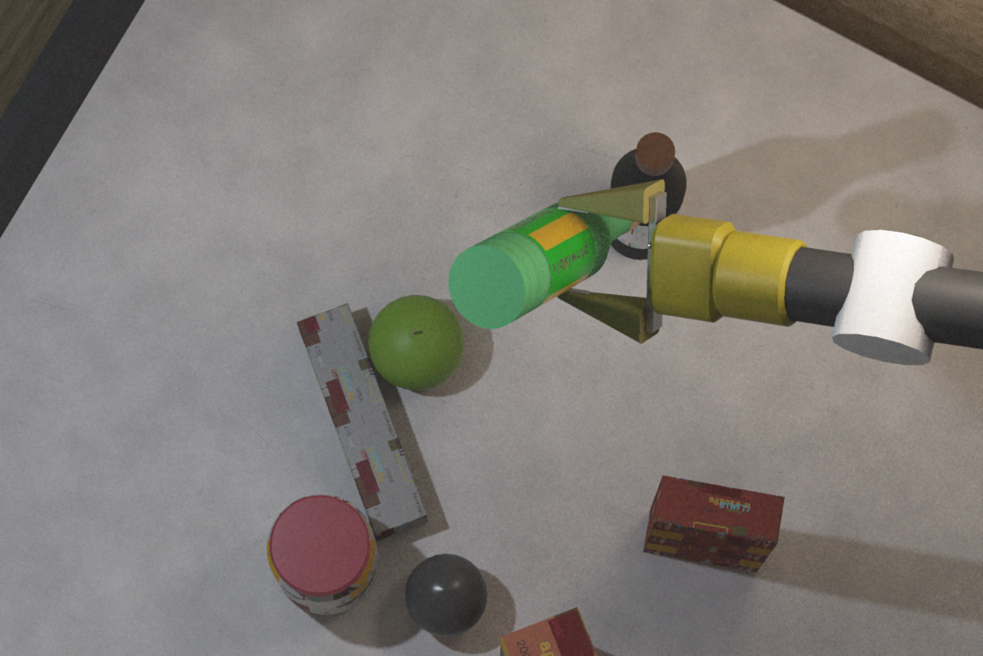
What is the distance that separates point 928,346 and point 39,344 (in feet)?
2.639

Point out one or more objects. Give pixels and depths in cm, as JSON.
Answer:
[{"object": "bottle", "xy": [531, 263], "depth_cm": 199.7}]

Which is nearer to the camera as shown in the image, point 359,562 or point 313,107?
point 359,562

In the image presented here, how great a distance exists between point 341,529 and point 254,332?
0.228 metres

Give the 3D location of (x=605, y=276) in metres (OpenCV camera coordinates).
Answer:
(0.096, -0.043, 2.410)

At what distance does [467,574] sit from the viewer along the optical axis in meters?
2.298

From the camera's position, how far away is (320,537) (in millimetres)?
2250

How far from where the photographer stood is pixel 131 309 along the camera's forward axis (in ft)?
7.884

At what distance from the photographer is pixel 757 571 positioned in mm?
2349

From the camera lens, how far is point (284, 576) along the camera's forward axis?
7.362 ft

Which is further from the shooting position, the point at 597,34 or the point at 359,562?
the point at 597,34

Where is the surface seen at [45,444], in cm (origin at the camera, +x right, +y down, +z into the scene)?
(-36.9, 9.6, 237.9)

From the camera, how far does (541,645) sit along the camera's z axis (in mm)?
2133

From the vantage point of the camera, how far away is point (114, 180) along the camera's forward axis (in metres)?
2.426

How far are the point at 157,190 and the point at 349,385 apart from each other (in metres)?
0.243

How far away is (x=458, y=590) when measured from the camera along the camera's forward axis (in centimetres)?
228.8

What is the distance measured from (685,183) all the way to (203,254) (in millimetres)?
421
